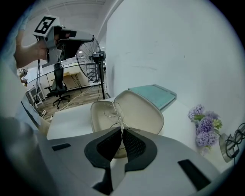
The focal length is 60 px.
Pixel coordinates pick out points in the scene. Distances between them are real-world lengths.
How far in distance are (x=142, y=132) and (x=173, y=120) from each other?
0.597 ft

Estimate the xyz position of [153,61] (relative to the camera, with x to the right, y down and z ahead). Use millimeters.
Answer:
(223, -272, 347)

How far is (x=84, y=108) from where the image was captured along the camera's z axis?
206 millimetres

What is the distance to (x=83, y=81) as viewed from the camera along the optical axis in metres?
2.064

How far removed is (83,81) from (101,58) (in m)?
1.854

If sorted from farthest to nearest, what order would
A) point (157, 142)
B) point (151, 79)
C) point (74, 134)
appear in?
point (151, 79) → point (74, 134) → point (157, 142)

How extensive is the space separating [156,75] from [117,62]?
668 mm

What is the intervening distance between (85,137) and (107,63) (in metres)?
1.526

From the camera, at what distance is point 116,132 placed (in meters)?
0.087

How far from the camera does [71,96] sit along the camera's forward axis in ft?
5.374

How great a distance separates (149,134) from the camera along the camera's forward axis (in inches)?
2.88

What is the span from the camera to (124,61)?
0.666 m

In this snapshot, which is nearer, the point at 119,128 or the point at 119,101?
the point at 119,128

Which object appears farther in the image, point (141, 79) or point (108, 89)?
point (108, 89)

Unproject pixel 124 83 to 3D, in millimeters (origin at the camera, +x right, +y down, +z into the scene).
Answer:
(14, -208, 786)

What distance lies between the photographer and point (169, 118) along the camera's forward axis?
176 millimetres

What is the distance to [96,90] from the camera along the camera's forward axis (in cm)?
204.0
